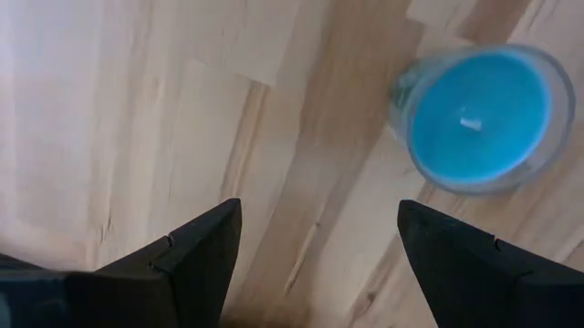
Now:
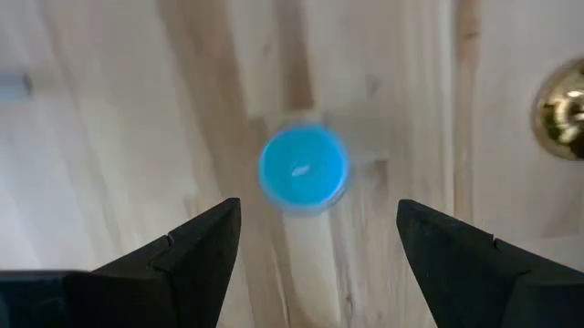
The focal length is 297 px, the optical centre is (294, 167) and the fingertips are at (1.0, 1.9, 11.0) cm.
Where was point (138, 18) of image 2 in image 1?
out of view
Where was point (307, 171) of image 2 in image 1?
[480, 128]
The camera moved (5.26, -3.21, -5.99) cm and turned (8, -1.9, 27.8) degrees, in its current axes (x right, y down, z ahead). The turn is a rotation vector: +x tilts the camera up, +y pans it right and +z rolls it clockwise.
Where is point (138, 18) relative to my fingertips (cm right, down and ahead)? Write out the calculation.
In image 1: out of view, so can't triangulate
Depth: about 18.5 cm
Right of the camera: about -9.9 cm
Down from the camera: about -9.4 cm
From the fingertips = (right, down, depth) - fingertips = (-9.9, -9.4, 18.5) - (1.0, 1.9, 11.0) = (-10.9, -11.3, 7.5) cm
Between the fingers? no
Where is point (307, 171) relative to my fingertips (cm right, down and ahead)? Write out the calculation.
In image 1: (480, 128)
Lens distortion: small
Corrected for the turn = (480, 128) rotated by (-8, 1.9, -27.8) degrees = (458, 84)
Parallax in x = 458 - 307 = 151 px
Pixels from centre = 458 - 294 = 164 px
Depth = (focal length * move right - pixels from centre * move ahead) / parallax = (297 * 5.26 - 164 * (-5.99)) / 151 = (1562.22 - (-982.36)) / 151 = 2544.58 / 151 = 16.9 cm
Right of the camera = (x - centre x) * depth / focal length = (307 - 294) * 16.9 / 297 = 0.7 cm
Down from the camera = (y - centre y) * depth / focal length = (171 - 167) * 16.9 / 297 = 0.2 cm
From the fingertips = (right, down, depth) - fingertips = (0.7, 0.2, 16.9) - (1.0, 1.9, 11.0) = (-0.3, -1.7, 5.9) cm
Between the fingers? no
